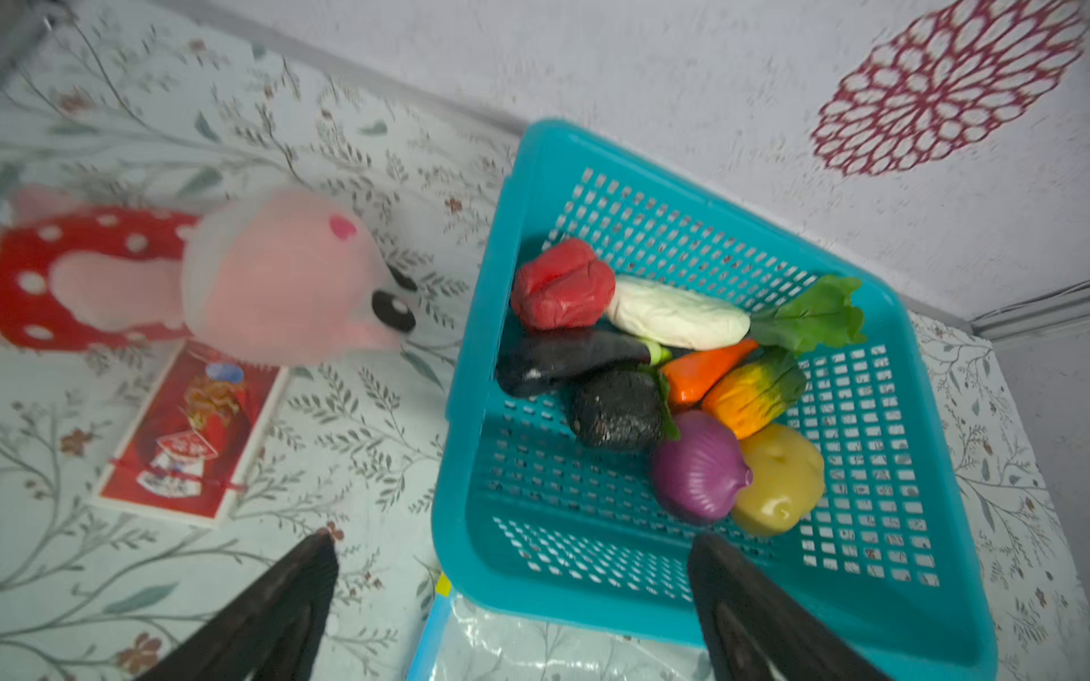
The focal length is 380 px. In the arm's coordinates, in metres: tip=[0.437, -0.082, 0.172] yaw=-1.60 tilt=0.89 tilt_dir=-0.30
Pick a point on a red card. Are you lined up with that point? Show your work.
Red card: pixel (189, 436)
Going straight down, the gripper lands at: (458, 536)
Error right in the picture ≈ -0.129 m
Error up in the picture ≈ 0.043 m
Picture right, in the arm's axes = (cos(yaw), sin(yaw)) = (cos(-1.60), sin(-1.60)) = (-0.029, -1.000)
Picture up, in the arm's axes = (-sin(yaw), cos(yaw)) = (1.000, -0.029)
Move = error right × picture right + error up × picture up = -0.129 × (-0.029, -1.000) + 0.043 × (1.000, -0.029) = (0.047, 0.128) m
New position = tip + move = (0.437, -0.082) + (0.047, 0.128) = (0.484, 0.046) m
Distance to move = √(0.047² + 0.128²) = 0.136 m
Lined up (within 0.02 m)? 0.136 ≥ 0.02, so no
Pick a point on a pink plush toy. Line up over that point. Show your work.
Pink plush toy: pixel (283, 277)
Going straight down, the gripper lands at: (458, 536)
Error right in the picture ≈ -0.083 m
Error up in the picture ≈ 0.103 m
Picture right, in the arm's axes = (cos(yaw), sin(yaw)) = (cos(-1.60), sin(-1.60)) = (-0.029, -1.000)
Picture up, in the arm's axes = (-sin(yaw), cos(yaw)) = (1.000, -0.029)
Move = error right × picture right + error up × picture up = -0.083 × (-0.029, -1.000) + 0.103 × (1.000, -0.029) = (0.105, 0.080) m
New position = tip + move = (0.437, -0.082) + (0.105, 0.080) = (0.542, -0.002) m
Distance to move = √(0.105² + 0.080²) = 0.132 m
Already lined up (within 0.02 m)? 0.132 ≥ 0.02, so no
